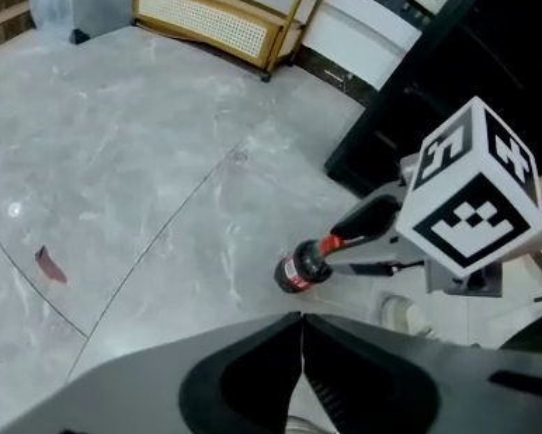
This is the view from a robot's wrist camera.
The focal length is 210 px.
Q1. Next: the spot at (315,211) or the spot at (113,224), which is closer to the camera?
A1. spot at (113,224)

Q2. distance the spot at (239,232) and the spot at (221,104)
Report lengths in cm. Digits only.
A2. 38

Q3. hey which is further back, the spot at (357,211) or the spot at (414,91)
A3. spot at (414,91)

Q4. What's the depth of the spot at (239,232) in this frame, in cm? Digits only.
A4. 39

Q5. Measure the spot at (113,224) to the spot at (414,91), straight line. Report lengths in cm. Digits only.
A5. 61

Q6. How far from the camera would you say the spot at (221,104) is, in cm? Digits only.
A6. 54

